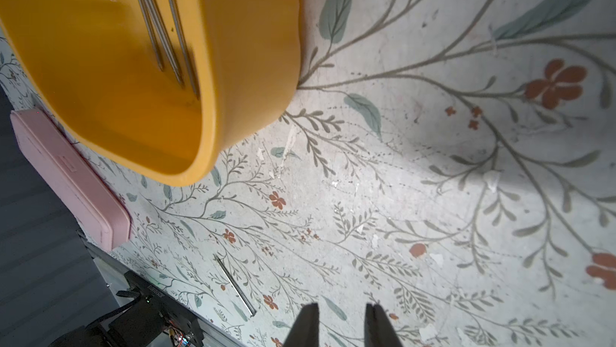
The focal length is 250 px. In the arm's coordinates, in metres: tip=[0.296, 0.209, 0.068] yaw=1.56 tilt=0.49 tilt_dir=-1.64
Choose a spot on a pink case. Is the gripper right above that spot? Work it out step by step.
Pink case: at (53, 156)
Where the gripper would land: (396, 226)
Gap right in the image ≈ -0.440 m
Gap up in the image ≈ -0.033 m, ignoring height (the point only appears above the landing spot because of the viewpoint)
Image right, in the arm's axes = (cos(yaw), sin(yaw)) = (cos(1.56), sin(1.56)) = (0.011, 1.000)
Image up, in the arm's axes = (-sin(yaw), cos(yaw)) = (-1.000, 0.011)
Move = gap right × image right + gap up × image up = -0.440 × (0.011, 1.000) + (-0.033) × (-1.000, 0.011) = (0.028, -0.440) m
New position = tip + move = (0.296, 0.209) + (0.028, -0.440) = (0.324, -0.231) m
Length of the move = √(0.028² + (-0.440)²) = 0.441 m
Lined up (within 0.02 m)? 0.441 ≥ 0.02, so no
